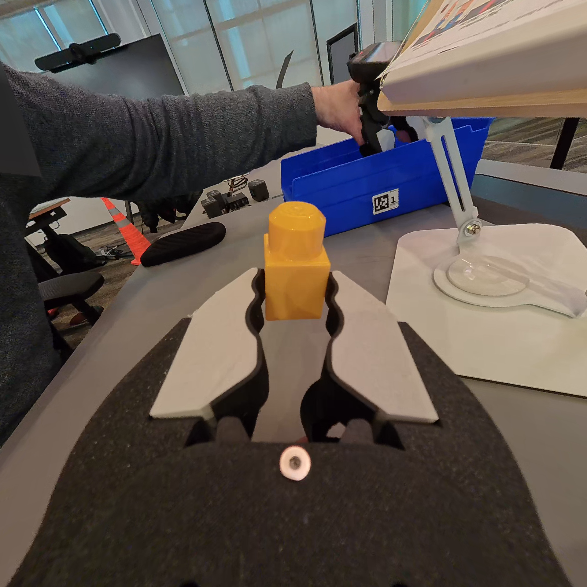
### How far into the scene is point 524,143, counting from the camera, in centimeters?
260.4 centimeters

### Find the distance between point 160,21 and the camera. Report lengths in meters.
3.539 meters

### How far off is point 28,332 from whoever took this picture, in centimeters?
28.5 centimeters

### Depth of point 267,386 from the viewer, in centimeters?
8.0 centimeters

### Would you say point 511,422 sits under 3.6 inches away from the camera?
no

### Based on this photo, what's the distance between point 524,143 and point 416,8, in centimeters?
288.1 centimeters

